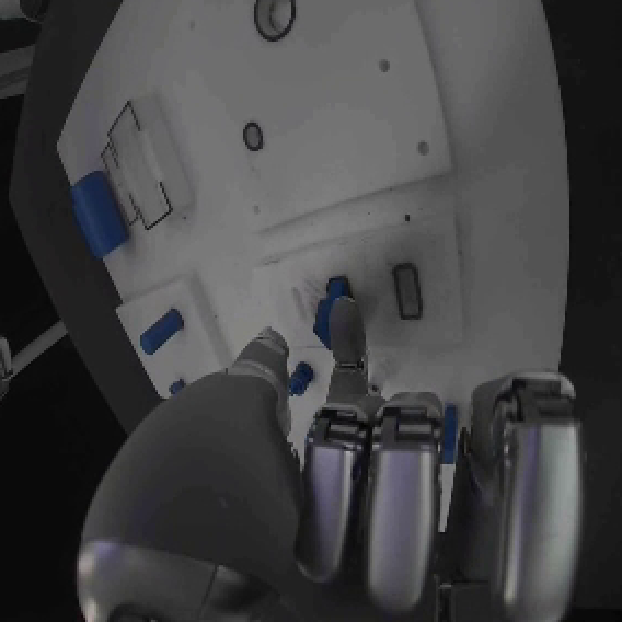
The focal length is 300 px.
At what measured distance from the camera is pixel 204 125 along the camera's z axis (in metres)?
0.162

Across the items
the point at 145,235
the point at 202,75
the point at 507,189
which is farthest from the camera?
the point at 145,235

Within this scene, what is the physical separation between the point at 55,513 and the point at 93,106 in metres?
1.622

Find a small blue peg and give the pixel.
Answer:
(325, 316)

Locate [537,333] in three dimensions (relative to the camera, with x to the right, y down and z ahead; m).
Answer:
(0.111, 0.005, 0.123)

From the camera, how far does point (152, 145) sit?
0.541 ft

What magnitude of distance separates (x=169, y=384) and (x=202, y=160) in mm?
209

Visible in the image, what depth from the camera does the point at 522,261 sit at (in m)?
0.116

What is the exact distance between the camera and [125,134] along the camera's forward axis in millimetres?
166

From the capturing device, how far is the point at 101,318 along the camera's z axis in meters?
0.374

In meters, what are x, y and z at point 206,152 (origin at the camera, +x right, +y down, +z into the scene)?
(-0.062, -0.081, 0.170)

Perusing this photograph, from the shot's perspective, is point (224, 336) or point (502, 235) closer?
point (502, 235)

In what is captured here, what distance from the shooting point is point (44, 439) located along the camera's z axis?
1042mm

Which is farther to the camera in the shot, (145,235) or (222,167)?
(145,235)

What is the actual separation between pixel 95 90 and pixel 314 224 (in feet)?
0.684

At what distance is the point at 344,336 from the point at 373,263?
0.118ft

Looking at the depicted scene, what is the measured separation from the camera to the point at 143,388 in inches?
15.75

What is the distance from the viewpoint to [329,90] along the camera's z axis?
0.119 metres
